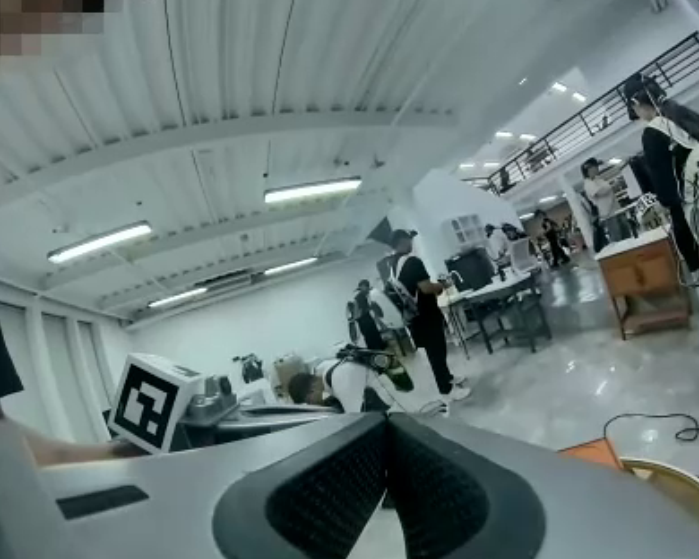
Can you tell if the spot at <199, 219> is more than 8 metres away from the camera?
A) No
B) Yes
A
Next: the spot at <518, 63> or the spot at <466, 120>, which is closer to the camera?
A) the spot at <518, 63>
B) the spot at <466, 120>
A
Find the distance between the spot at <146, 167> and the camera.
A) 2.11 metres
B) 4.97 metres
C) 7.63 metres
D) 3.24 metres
A
